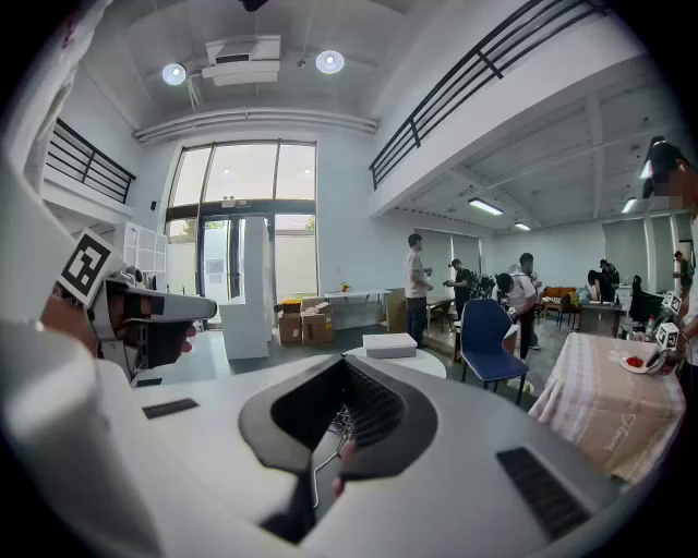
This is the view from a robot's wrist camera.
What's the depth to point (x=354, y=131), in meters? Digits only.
3.327
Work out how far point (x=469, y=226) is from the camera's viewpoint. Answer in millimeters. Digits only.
4407
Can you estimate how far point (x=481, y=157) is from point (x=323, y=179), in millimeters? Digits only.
2932
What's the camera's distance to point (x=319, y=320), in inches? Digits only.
98.3
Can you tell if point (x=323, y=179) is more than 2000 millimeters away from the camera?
Yes
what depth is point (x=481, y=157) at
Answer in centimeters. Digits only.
156.7
